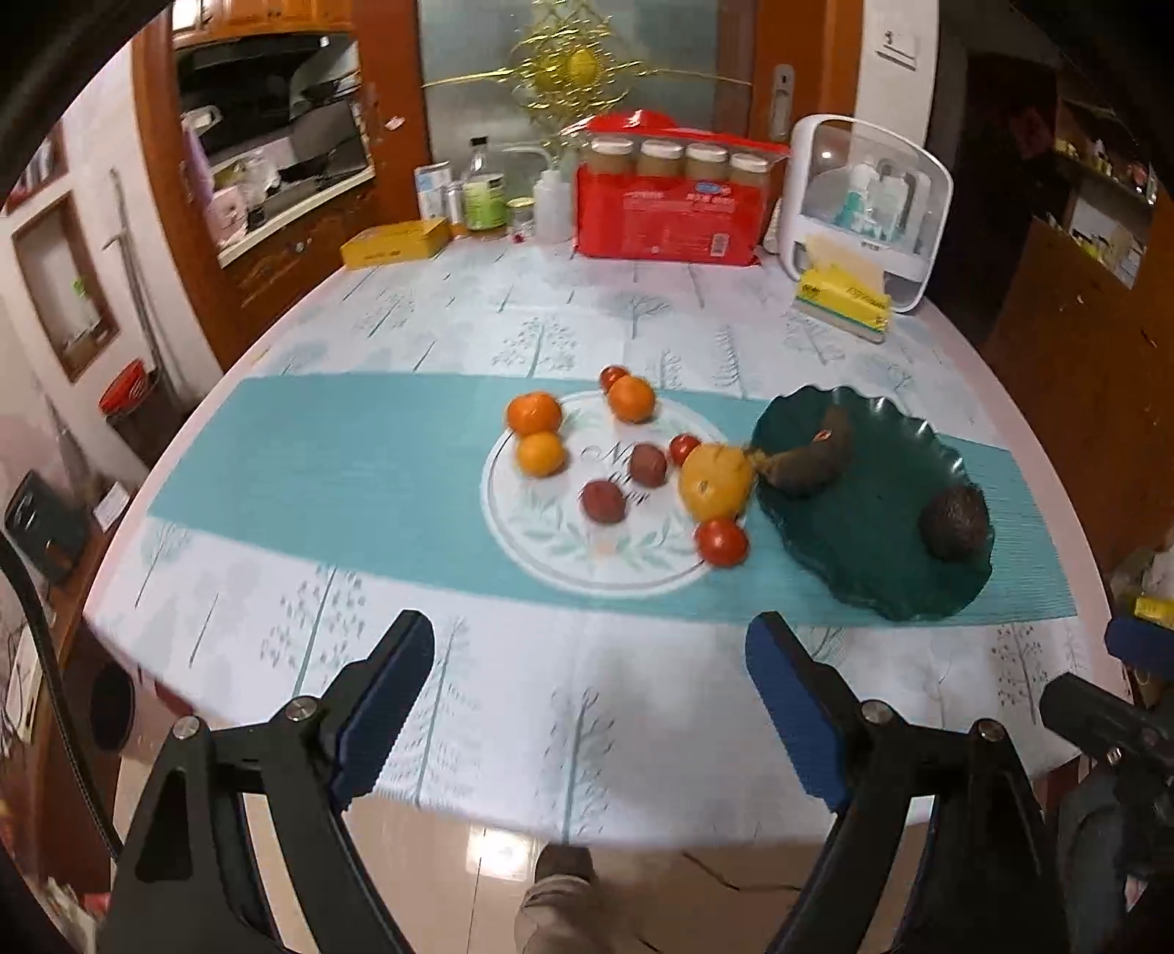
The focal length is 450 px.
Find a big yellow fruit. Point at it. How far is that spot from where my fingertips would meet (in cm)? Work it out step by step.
Where the fingertips would meet: at (583, 615), depth ≈ 13.1 cm
Big yellow fruit: at (716, 481), depth ≈ 28.5 cm
Forward = object depth − fingertip depth = 28.5 − 13.1 = 15.4 cm
Right of the fingertips ≈ 8.6 cm
Down from the fingertips ≈ -4.5 cm
Straight-line distance = √(forward² + right² + down²) = √(15.4² + 8.6² + (-4.5)²) = 18.2 cm
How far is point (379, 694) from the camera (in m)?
0.08
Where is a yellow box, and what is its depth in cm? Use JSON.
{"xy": [397, 243], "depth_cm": 63.4}
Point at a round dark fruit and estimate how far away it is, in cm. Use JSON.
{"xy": [952, 523], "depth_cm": 25.3}
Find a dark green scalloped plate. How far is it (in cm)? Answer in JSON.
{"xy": [866, 573], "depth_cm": 27.6}
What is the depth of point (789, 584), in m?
0.28
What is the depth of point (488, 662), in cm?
25.2
